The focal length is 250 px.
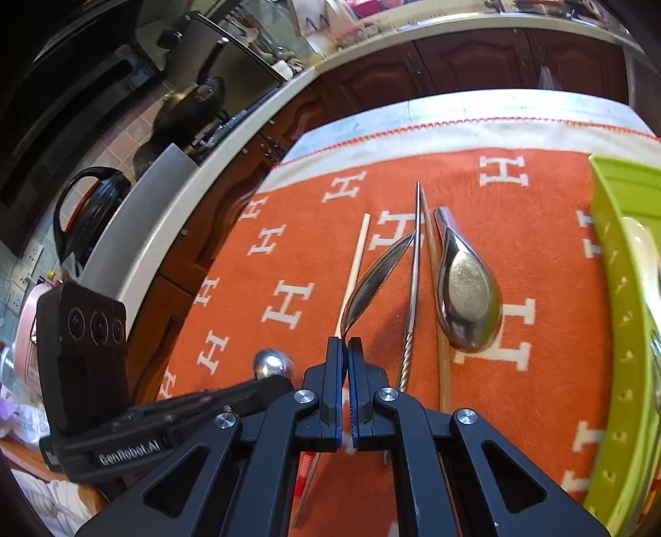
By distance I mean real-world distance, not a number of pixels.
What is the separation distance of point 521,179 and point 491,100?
195mm

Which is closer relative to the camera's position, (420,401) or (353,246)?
(420,401)

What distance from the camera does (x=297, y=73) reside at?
2.317 ft

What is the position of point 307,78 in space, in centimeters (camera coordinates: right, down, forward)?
(-10.8, -64.1, 60.5)

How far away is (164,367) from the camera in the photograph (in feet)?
1.232

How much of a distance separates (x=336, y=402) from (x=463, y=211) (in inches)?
6.65

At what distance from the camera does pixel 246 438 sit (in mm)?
60

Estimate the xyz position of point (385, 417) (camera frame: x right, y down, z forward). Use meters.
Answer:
(0.014, 0.043, 0.071)

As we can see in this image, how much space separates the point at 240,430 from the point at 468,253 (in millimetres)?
141

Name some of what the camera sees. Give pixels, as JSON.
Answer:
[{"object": "bigger spoon", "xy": [378, 277]}]

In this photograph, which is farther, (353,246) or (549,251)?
(353,246)

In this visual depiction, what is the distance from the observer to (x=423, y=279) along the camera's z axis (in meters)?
0.168

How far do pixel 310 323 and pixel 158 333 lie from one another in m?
0.359

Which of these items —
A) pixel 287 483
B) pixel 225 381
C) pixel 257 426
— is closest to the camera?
pixel 287 483

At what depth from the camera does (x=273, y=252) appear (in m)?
0.276

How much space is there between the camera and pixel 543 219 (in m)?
0.137

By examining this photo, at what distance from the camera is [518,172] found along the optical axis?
0.543ft

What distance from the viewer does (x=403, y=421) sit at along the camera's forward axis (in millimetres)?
63
